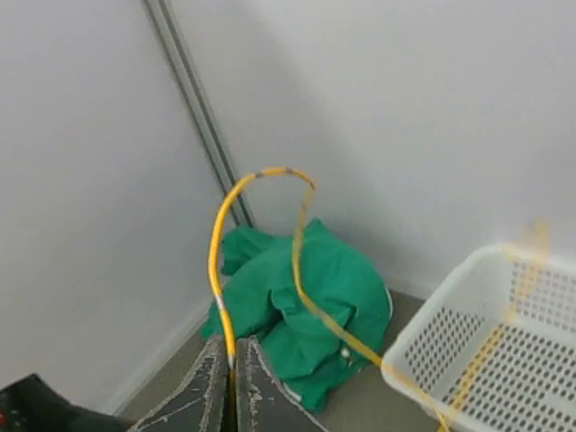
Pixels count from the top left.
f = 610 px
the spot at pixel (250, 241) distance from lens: 1034 millimetres.
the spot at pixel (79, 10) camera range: 821 millimetres.
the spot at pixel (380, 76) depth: 772 millimetres.
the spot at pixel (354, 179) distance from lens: 918 millimetres.
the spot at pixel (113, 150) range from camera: 902 millimetres.
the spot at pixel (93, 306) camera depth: 922 millimetres.
